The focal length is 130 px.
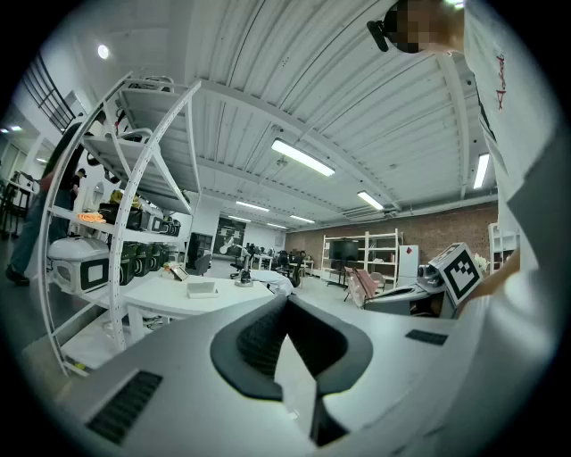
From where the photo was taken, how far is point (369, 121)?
1.426 m

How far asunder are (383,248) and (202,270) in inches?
185.74

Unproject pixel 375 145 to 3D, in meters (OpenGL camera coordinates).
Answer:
(1.514, 1.346, -1.805)

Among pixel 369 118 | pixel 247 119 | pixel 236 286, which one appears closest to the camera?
pixel 236 286

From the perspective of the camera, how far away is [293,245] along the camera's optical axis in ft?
18.867

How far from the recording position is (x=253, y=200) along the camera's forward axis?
4994 mm

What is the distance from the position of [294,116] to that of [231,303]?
87.66 inches

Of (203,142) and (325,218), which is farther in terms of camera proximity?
(325,218)

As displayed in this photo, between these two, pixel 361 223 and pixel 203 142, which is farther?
pixel 361 223

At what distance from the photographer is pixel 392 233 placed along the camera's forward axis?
3.706 meters

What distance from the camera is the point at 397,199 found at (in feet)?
10.571

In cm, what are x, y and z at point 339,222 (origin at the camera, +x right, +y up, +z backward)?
(217.0, 14.0, -510.2)

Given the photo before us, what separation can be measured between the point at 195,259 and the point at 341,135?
3632mm

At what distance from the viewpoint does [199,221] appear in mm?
4737

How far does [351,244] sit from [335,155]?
3.381 meters

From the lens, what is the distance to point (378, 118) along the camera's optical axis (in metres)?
1.324

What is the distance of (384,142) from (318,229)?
14.186ft

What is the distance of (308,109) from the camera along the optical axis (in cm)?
146.0

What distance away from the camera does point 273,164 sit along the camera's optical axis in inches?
110.83

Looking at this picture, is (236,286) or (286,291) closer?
(236,286)

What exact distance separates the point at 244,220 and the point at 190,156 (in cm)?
429.7

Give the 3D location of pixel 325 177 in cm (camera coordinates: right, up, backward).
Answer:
(95.4, 115.6, -299.1)

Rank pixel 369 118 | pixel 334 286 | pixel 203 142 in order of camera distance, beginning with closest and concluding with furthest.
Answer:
pixel 369 118 → pixel 203 142 → pixel 334 286
